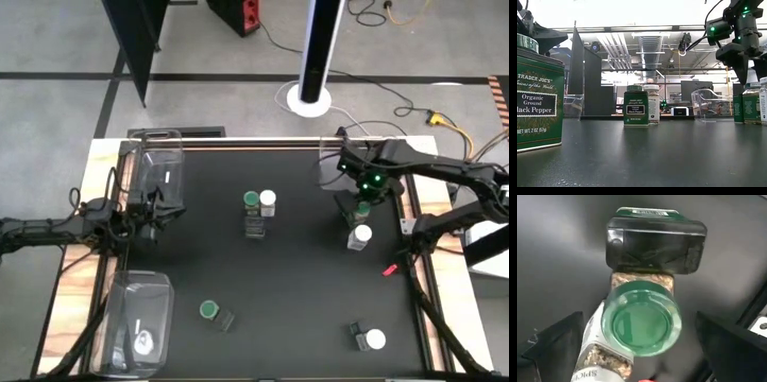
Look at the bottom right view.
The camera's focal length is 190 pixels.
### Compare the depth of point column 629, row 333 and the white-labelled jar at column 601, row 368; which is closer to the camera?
Point column 629, row 333 sits closer.

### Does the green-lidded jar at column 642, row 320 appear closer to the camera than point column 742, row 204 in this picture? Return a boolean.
True

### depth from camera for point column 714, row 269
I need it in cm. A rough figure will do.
About 21 centimetres.

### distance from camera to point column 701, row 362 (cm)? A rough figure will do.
I'd say 26 centimetres.

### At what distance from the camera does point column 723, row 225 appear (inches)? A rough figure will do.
Maybe 7 inches.

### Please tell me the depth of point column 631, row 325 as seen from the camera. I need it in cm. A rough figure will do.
Looks like 10 centimetres.

